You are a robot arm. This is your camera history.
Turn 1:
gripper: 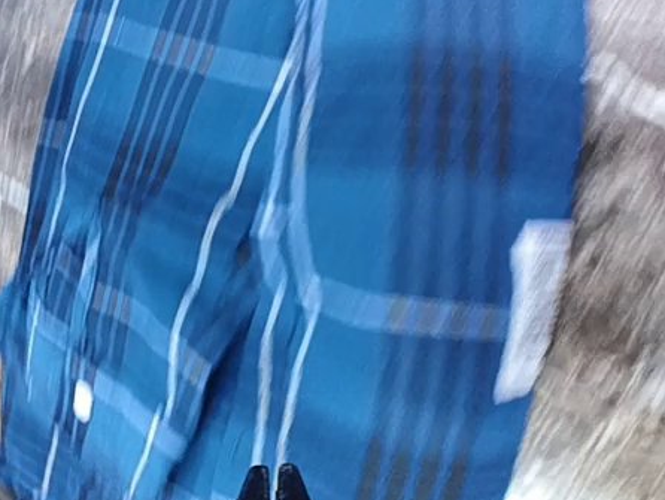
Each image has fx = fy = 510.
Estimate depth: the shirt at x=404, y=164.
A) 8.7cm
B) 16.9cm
B)
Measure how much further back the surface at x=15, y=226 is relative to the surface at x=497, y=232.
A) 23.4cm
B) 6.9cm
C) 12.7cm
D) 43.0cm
C)
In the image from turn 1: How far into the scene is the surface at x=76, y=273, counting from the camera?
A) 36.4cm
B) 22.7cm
B)
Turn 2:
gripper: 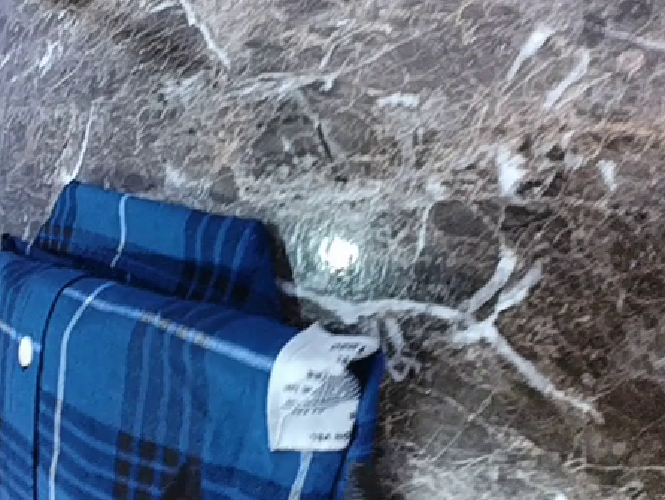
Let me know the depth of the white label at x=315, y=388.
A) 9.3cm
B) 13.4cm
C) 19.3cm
B)
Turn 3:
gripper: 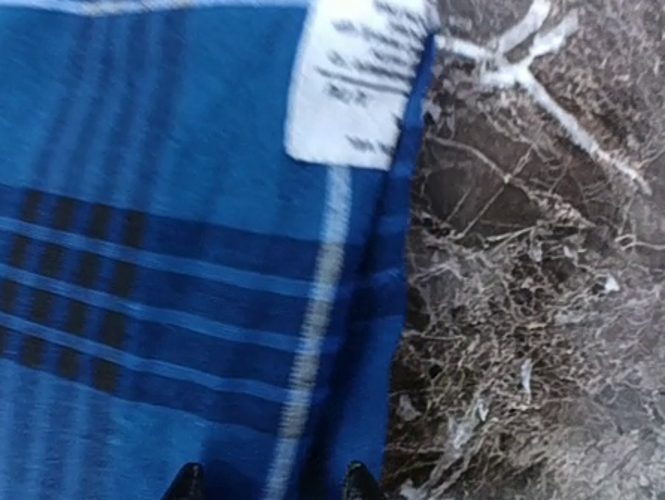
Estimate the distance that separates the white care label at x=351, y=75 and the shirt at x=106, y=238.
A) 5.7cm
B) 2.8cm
A)
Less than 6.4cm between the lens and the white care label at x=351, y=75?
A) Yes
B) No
B)
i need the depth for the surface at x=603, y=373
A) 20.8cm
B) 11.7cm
B)
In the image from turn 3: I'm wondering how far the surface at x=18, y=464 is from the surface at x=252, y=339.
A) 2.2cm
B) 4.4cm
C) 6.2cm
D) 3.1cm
C)
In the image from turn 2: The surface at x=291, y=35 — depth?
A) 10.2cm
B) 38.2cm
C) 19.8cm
C)
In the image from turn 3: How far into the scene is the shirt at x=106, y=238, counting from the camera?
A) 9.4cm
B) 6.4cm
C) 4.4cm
A)
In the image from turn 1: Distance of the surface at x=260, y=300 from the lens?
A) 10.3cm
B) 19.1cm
B)
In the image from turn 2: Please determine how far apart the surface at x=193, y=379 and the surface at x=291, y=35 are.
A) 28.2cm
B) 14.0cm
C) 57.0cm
B)
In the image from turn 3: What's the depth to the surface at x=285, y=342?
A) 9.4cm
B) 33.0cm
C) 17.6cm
A)
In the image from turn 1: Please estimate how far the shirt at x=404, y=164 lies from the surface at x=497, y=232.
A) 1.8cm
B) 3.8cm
B)
